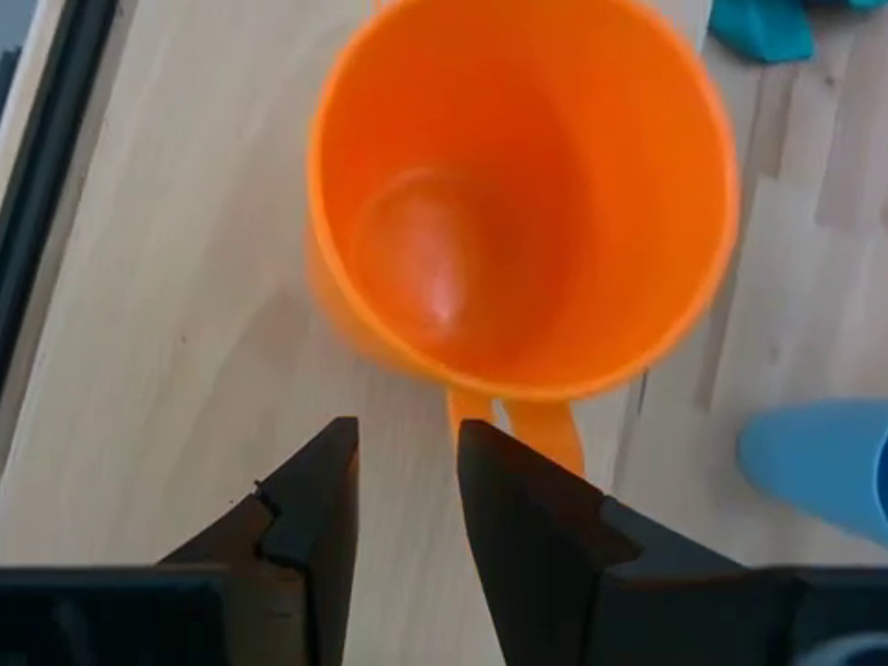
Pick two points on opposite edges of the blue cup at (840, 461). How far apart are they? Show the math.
Physical span ≈ 6.4 cm
Opposite edges: (840, 400), (840, 526)
Apparent span = 526 − 400 = 126 px
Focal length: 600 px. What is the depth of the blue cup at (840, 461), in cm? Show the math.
Distance = focal length × physical span ÷ apparent span = 600 × 6.4 ÷ 126 = 30.5 cm
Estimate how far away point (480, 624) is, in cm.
20.0
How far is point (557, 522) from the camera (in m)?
0.067
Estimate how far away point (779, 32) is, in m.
0.378
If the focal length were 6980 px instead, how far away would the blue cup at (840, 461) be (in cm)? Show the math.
Distance = focal length × physical span ÷ apparent span = 6980 × 6.4 ÷ 126 = 354.5 cm
